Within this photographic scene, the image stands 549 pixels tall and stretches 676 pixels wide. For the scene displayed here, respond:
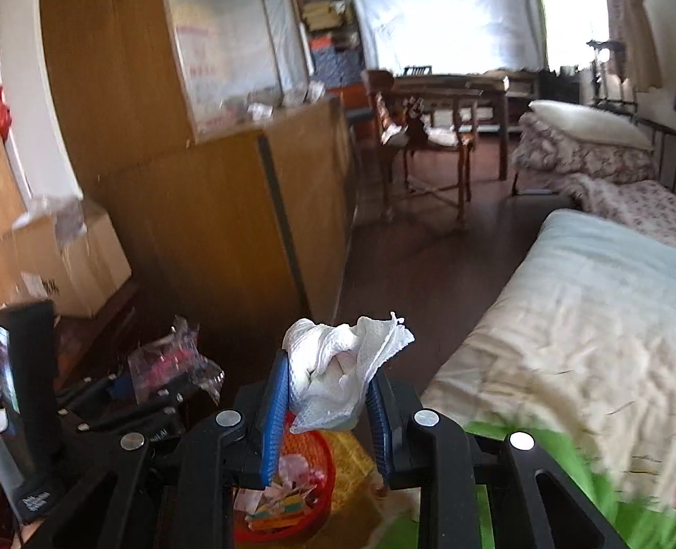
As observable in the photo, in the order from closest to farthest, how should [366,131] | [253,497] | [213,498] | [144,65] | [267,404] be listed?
[213,498] < [267,404] < [253,497] < [144,65] < [366,131]

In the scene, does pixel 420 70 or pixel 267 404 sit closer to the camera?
pixel 267 404

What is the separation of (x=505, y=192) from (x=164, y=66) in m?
1.95

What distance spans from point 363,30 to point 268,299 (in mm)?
3340

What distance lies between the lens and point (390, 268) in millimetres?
1333

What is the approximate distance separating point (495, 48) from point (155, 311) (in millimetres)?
3750

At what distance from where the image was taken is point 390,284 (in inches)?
48.94

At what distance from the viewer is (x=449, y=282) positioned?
1.18 meters

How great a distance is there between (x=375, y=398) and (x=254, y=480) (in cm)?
4.4

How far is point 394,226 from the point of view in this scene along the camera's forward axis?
5.360 ft

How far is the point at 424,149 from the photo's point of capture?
137.6 centimetres

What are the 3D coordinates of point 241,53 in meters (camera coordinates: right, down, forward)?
(-0.276, -0.648, 0.735)

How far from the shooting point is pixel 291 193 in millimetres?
659

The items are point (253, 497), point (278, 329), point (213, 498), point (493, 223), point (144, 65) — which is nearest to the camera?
point (213, 498)

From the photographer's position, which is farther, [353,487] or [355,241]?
[355,241]

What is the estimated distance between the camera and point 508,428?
0.623 ft

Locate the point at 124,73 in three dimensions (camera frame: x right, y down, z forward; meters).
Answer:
(-0.440, -0.424, 0.451)

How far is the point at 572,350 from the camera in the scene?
0.24 m

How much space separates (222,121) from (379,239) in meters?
1.03

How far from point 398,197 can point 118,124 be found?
5.052ft

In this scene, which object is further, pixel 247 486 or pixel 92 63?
pixel 92 63

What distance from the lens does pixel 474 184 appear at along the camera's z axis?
196.5 cm

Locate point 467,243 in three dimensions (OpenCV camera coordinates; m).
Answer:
(0.603, -0.143, 1.387)
